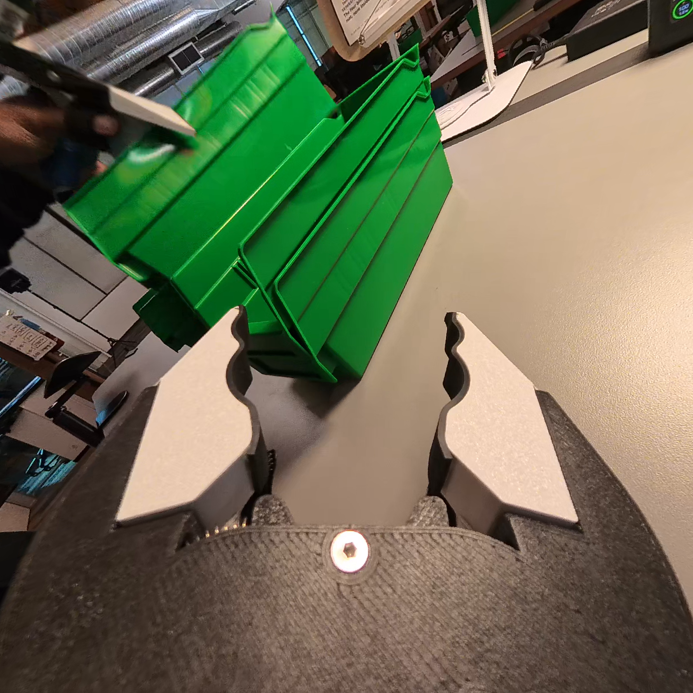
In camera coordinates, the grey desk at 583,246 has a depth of 19 centimeters.
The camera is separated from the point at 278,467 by 23 centimeters.
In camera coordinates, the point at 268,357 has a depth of 23 centimeters.
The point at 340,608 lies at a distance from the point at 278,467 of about 20 centimeters.
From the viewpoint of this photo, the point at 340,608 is 5 centimeters away.
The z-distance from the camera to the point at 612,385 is 14 centimeters.
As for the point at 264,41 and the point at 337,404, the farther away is the point at 264,41.
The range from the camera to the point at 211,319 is 26 centimeters.
